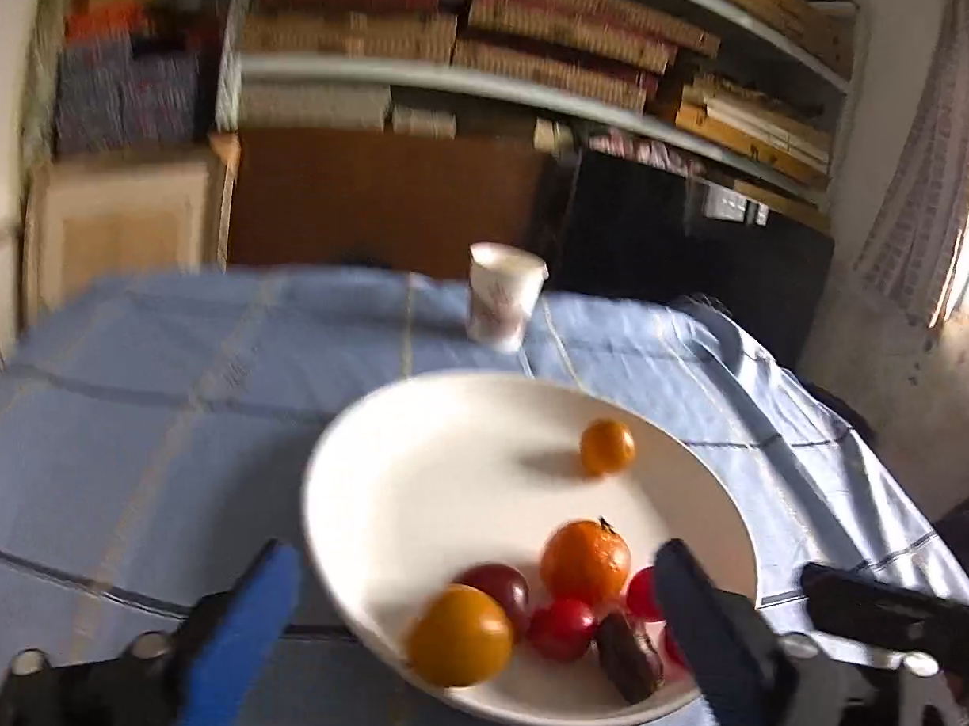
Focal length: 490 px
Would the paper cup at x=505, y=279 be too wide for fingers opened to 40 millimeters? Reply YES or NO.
YES
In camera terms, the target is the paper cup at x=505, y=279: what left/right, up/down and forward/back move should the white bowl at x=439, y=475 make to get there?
49 millimeters to the right, 160 millimeters up, 122 millimeters forward
